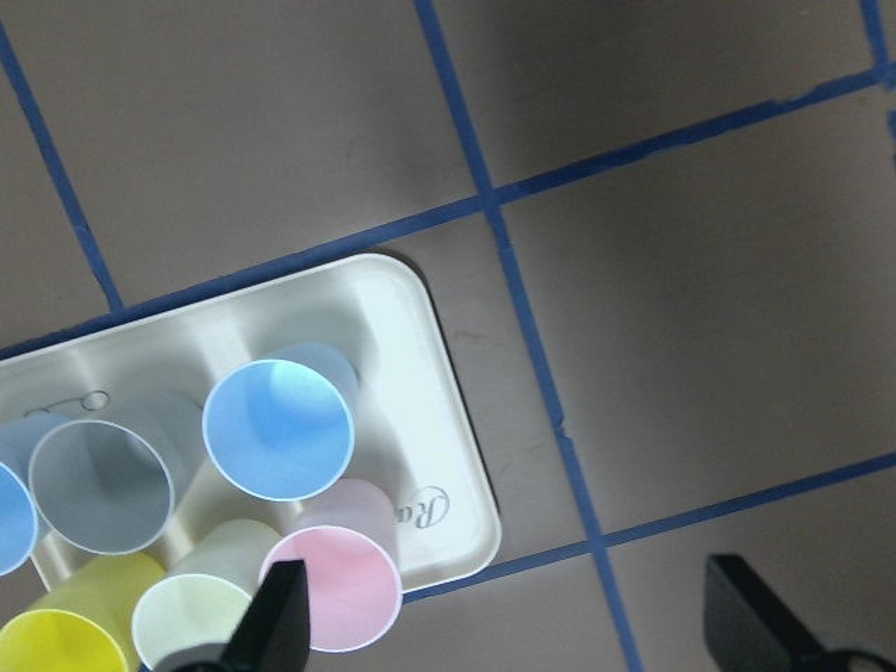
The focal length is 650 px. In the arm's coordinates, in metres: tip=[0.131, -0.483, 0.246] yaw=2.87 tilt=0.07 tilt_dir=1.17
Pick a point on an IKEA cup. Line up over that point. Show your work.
IKEA cup: at (350, 528)
Spot straight below the gripper: (477, 356)
Error right in the image ≈ -0.070 m
Error up in the image ≈ -0.073 m
Image right, in the arm's axes = (cos(yaw), sin(yaw)) = (cos(2.87), sin(2.87)) = (-0.963, 0.268)
Image up, in the arm's axes = (-sin(yaw), cos(yaw)) = (-0.268, -0.963)
Move = error right · image right + error up · image up = -0.070 · (-0.963, 0.268) + (-0.073) · (-0.268, -0.963) = (0.087, 0.052) m
Goal = tip + move = (0.131, -0.483) + (0.087, 0.052) = (0.218, -0.431) m
Distance to move = √(0.087² + 0.052²) = 0.101 m
Already lined up (within 0.02 m)? 0.101 ≥ 0.02, so no
